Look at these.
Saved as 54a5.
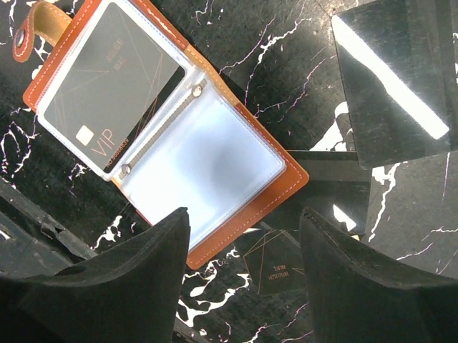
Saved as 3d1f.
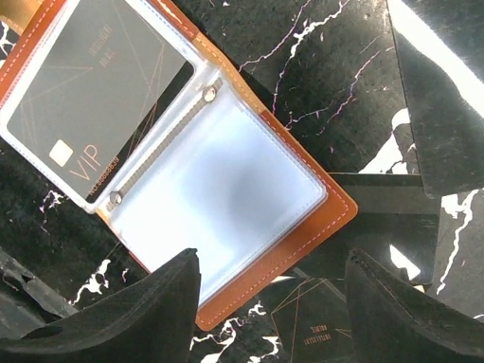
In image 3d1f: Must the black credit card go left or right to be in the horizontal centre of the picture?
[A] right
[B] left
[A]
